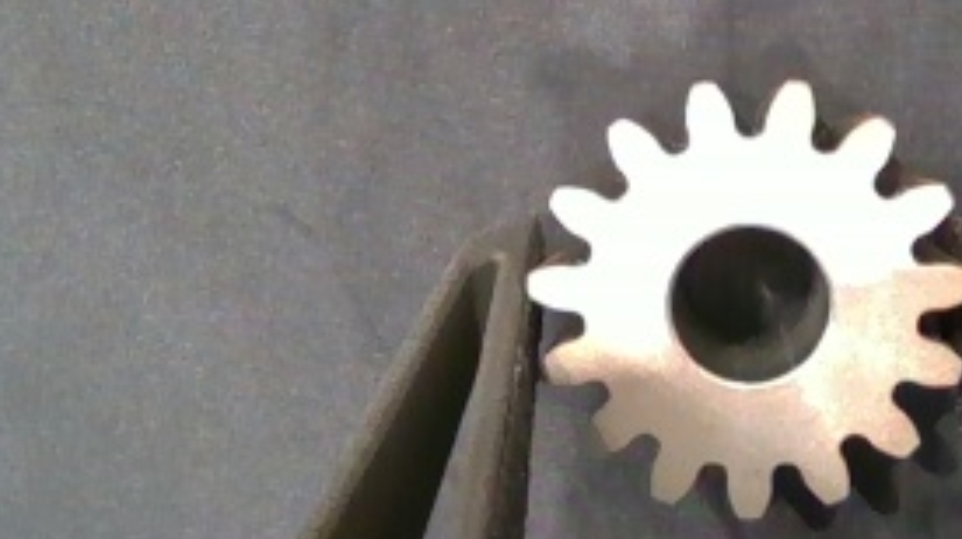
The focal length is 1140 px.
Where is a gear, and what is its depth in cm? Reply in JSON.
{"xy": [708, 362], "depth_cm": 11.1}
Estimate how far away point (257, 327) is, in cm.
13.7
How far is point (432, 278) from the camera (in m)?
0.134
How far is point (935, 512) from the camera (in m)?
0.134
